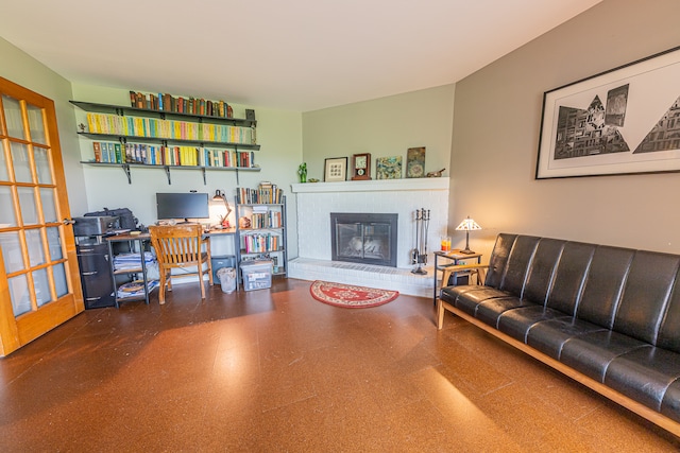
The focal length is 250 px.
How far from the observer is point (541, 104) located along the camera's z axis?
2129 millimetres

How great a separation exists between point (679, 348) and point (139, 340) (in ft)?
11.5

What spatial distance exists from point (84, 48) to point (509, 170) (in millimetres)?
3966

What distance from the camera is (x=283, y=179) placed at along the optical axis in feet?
12.6

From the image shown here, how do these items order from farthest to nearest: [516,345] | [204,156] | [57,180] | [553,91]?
[204,156]
[57,180]
[553,91]
[516,345]

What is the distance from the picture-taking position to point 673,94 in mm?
1455

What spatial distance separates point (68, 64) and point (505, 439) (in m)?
4.47

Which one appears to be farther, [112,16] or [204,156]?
[204,156]

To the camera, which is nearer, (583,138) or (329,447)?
(329,447)

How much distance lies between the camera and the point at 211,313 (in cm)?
258

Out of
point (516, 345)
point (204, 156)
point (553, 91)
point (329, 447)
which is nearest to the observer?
point (329, 447)

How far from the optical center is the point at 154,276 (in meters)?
3.25

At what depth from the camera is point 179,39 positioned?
6.80 feet

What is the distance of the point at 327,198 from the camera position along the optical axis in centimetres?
371

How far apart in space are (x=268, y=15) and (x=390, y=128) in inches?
75.4

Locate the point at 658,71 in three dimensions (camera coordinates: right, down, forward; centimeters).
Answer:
(190, -93, 150)

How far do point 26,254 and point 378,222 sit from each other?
3414 millimetres

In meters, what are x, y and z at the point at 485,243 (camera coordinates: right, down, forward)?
(1.55, 0.18, 2.69)

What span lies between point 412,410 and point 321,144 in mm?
3323

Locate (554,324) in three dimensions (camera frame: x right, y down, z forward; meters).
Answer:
(1.31, 0.60, 1.55)

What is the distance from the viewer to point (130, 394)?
1.52m

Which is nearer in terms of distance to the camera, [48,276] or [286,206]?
[48,276]

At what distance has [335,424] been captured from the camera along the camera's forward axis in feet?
4.27
